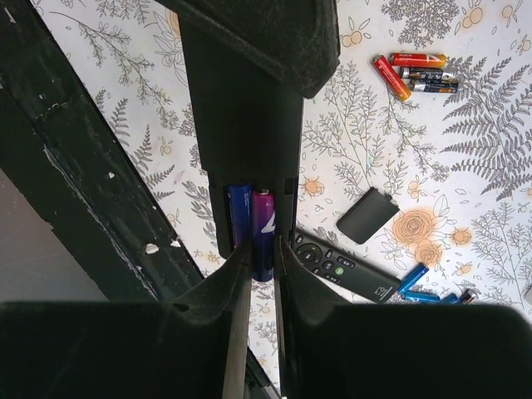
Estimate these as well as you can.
* **Euclidean distance to the purple-blue battery located at x=263, y=205 from fingertips (centimetres):** 2.5
* **the black remote control distance from fingertips (centimetres):** 23.1
